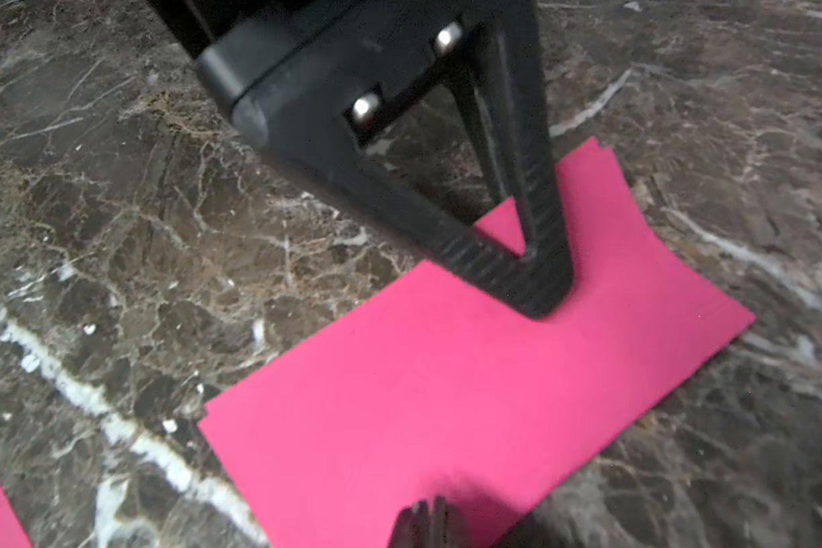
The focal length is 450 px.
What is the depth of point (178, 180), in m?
0.192
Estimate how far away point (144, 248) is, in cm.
17.3
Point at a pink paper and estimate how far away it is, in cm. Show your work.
Location: (446, 397)
Opposite edges: (269, 536), (658, 239)
Span in the image = √((658 - 269)² + (536 - 239)²) = 489 px
True span ≈ 12.1 cm
Distance = focal length × true span / span in the image = 450 × 12.1 / 489 = 11.1 cm
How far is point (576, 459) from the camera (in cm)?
10.2
